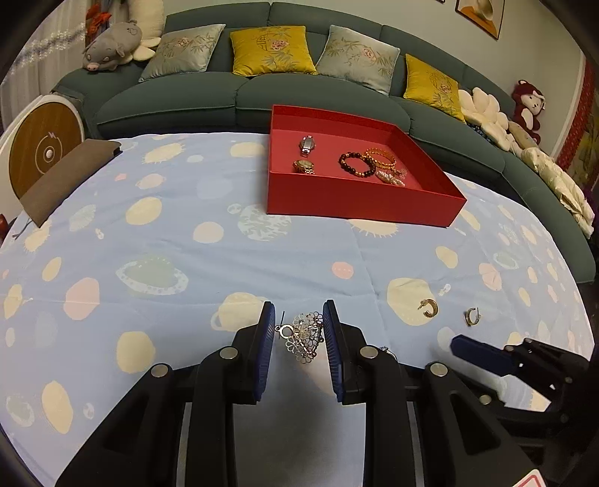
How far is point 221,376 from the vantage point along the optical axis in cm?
6.9

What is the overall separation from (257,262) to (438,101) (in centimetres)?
138.3

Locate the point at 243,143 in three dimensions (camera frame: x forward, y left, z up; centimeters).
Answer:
(32.5, 8.9, 16.8)

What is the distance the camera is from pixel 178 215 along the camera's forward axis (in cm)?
21.2

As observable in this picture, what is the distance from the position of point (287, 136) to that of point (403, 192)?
9.24 inches

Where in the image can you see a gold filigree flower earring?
[304, 335]

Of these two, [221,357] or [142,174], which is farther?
[142,174]

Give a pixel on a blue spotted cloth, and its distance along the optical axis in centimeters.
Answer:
(187, 270), 17.5 centimeters

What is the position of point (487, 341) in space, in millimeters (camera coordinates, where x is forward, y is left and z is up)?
(166, -190, -91)

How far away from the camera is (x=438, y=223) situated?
25.9 cm

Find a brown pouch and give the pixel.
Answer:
(67, 180)

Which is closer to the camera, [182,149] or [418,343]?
[418,343]

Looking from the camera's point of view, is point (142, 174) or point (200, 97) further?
point (200, 97)

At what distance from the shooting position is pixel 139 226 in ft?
0.639

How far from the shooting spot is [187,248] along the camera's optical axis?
188 millimetres

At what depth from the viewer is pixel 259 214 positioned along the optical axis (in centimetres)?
22.8

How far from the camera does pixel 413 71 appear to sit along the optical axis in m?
0.925

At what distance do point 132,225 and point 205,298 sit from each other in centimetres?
12.5

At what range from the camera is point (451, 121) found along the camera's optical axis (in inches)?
33.73

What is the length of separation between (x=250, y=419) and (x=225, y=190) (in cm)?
22.5

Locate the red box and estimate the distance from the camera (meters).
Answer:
[363, 202], 0.225 meters

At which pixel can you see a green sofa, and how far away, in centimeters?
(232,93), 69.5 centimeters
